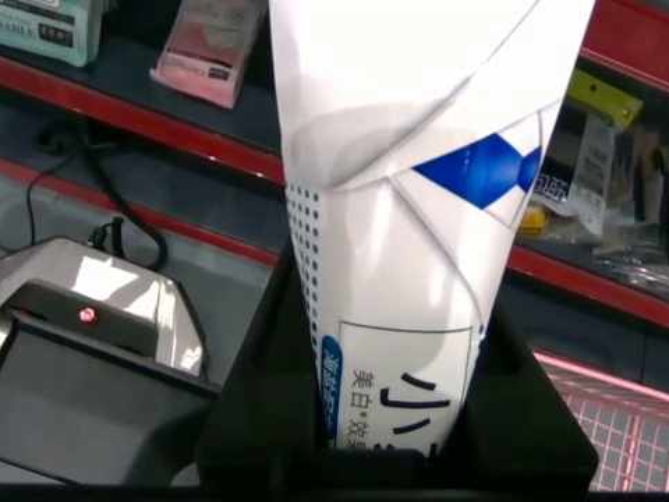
[INFO] point x=134, y=310 observed depth: 86 centimeters
[INFO] point x=573, y=120 or point x=162, y=278 nearer camera: point x=573, y=120
[INFO] depth reading for point x=148, y=315: 86 centimeters
[INFO] point x=625, y=261 camera range: 70 centimeters
[INFO] d(point x=625, y=261, point x=634, y=264): 2 centimeters
[INFO] point x=18, y=357–point x=162, y=278 distance: 68 centimeters
[INFO] less depth (point x=18, y=357 vs point x=634, y=264): point x=18, y=357
